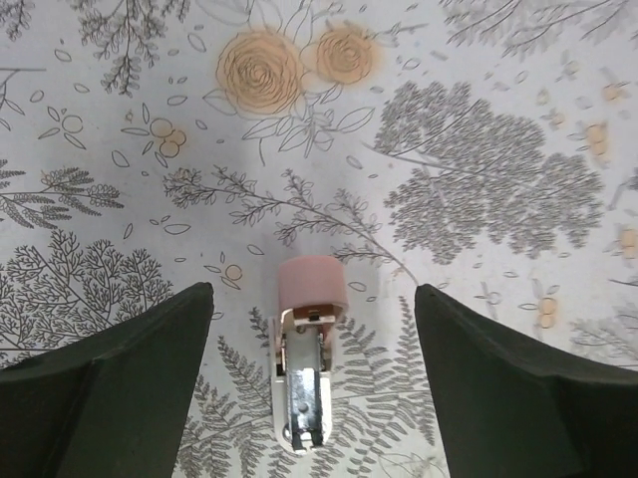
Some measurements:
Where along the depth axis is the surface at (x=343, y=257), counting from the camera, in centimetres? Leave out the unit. 18.6
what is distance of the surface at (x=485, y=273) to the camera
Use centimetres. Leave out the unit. 19.7
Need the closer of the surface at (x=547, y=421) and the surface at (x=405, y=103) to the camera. surface at (x=547, y=421)
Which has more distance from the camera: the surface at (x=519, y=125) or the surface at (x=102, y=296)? surface at (x=519, y=125)
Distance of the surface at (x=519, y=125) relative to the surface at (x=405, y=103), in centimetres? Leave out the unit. 6.3
